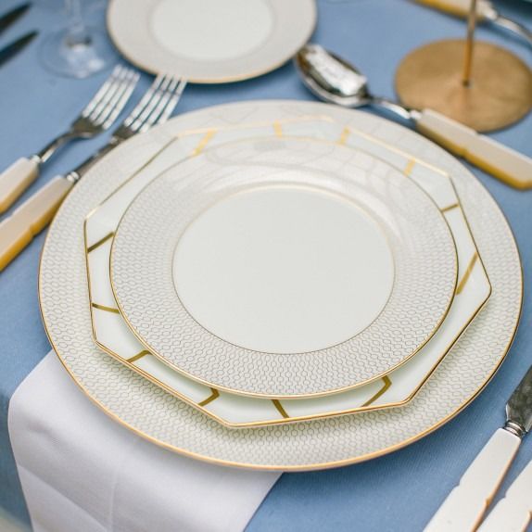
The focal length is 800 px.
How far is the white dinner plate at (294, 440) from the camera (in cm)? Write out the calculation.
Opposite edges: (39, 286), (523, 286)
Real size ≈ 36.9 cm
Size in the image = 523 - 39 = 484 px
Distance from the camera = focal length · real size / size in the image = 800 · 36.9 / 484 = 61.0 cm
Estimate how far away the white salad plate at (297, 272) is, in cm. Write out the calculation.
Opposite edges: (109, 266), (457, 266)
Real size ≈ 29.4 cm
Size in the image = 457 - 109 = 348 px
Distance from the camera = focal length · real size / size in the image = 800 · 29.4 / 348 = 67.6 cm
